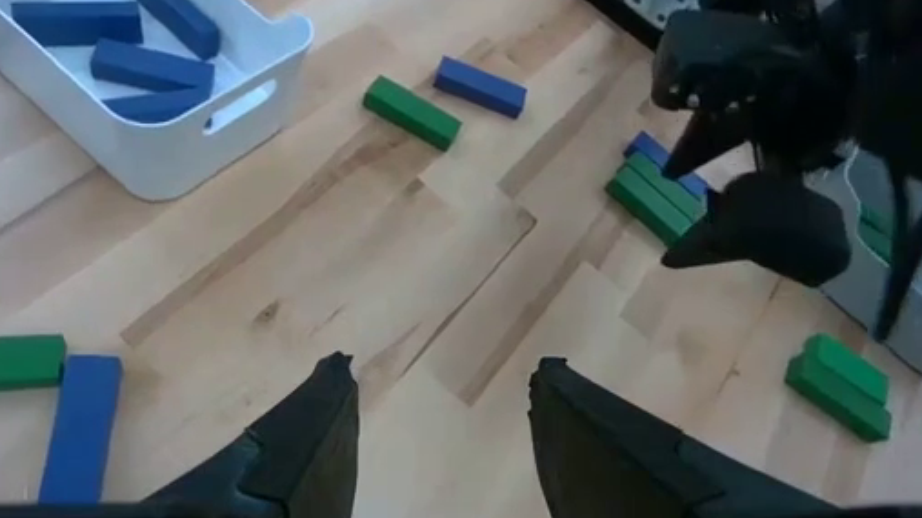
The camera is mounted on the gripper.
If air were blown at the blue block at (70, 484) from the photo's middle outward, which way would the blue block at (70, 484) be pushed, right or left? left
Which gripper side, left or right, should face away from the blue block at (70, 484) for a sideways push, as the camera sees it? right
